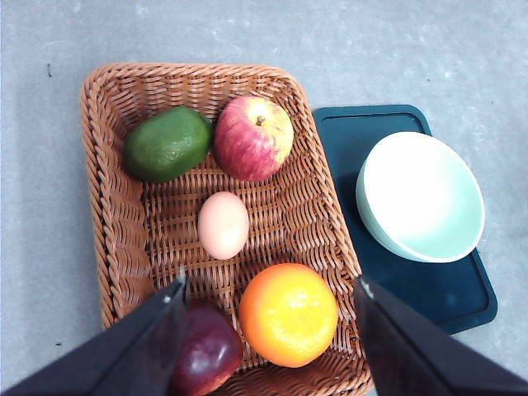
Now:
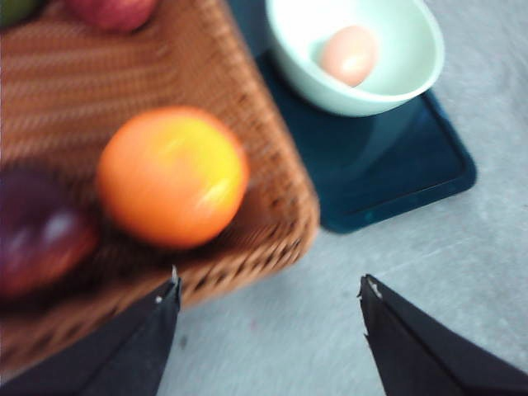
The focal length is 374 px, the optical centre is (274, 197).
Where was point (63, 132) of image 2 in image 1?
[207, 258]
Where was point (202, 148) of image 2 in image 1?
[314, 306]
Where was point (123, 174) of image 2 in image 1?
[263, 319]
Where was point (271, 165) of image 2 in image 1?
[352, 311]
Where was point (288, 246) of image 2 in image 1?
[362, 383]
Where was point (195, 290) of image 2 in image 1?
out of view
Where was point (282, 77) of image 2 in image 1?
[355, 214]
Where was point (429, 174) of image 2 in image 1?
[460, 306]
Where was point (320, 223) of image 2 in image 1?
hidden
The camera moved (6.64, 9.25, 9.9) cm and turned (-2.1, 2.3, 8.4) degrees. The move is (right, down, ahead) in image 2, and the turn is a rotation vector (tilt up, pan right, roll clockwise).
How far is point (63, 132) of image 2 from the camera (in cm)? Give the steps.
Same point in image 1: (207, 258)
Lens distortion: small
Without the rotation = (207, 258) rotated by (2.1, -2.3, -8.4) degrees = (201, 255)
Parallax in x = 201 - 63 = 138 px
Pixels from centre = 201 - 274 = -73 px
Depth = (focal length × move right - pixels from centre × move ahead) / parallax = (374 × 6.64 - (-73) × 9.9) / 138 = (2483.36 - (-722.7)) / 138 = 3206.06 / 138 = 23.2 cm
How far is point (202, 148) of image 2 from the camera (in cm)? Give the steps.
Same point in image 1: (314, 306)
Lens distortion: small
Without the rotation = (314, 306) rotated by (2.1, -2.3, -8.4) degrees = (313, 285)
Parallax in y = 285 - 148 = 137 px
Pixels from centre = 285 - 197 = 88 px
Depth = (focal length × move down - pixels from centre × move ahead) / parallax = (374 × 9.25 - 88 × 9.9) / 137 = (3459.5 - 871.2) / 137 = 2588.3 / 137 = 18.9 cm
